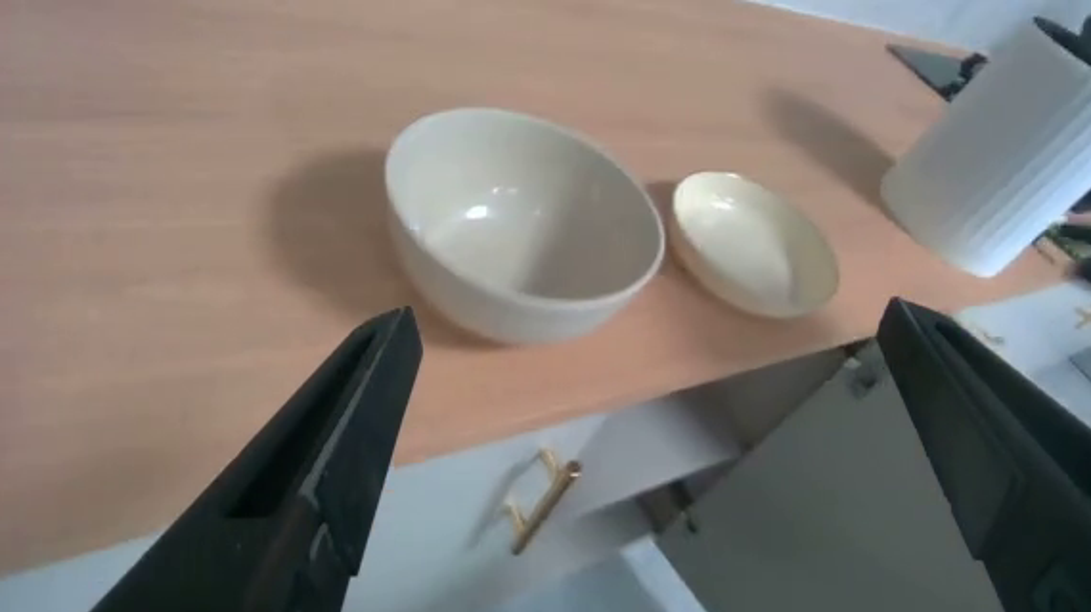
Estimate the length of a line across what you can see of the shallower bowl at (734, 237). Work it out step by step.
True span ~ 13.1 cm
Edges: (672, 196), (828, 300)
Span in pixels = sqrt((828 - 672)**2 + (300 - 196)**2) = 187 px
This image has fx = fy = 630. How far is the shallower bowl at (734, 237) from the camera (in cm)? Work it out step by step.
Depth = focal length * true span / span in pixels = 630 * 13.1 / 187 = 44.1 cm
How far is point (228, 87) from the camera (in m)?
0.35
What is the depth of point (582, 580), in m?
1.09
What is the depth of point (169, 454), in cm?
23.1
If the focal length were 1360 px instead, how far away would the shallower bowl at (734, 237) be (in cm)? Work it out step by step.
Depth = focal length * true span / span in pixels = 1360 * 13.1 / 187 = 95.3 cm
